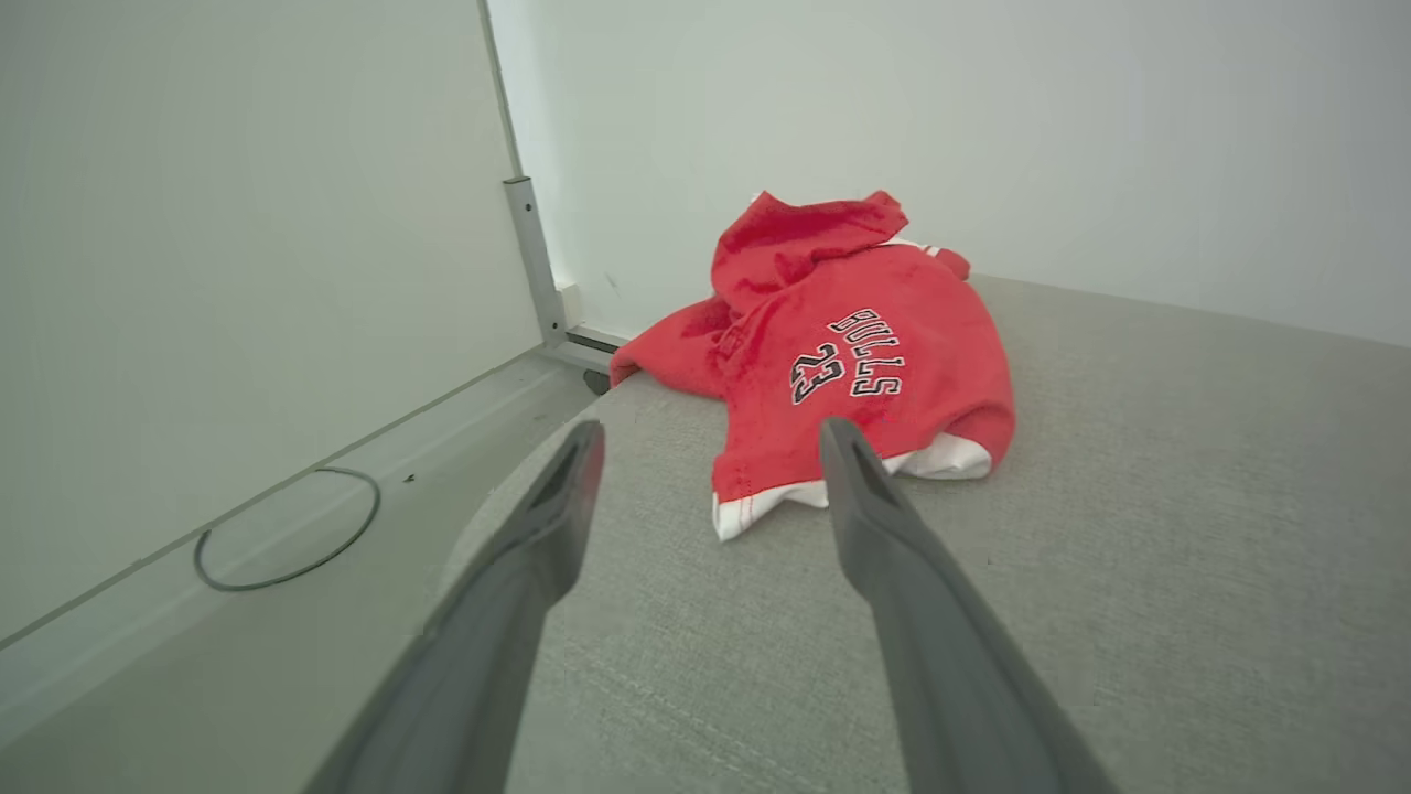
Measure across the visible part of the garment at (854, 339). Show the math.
True span: about 20.1 cm
Endpoints: (666, 385), (985, 308)
Span in pixels = sqrt((985 - 666)^2 + (385 - 308)^2) = 328 px
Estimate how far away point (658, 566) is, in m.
0.244
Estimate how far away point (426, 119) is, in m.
0.744
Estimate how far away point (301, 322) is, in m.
0.679
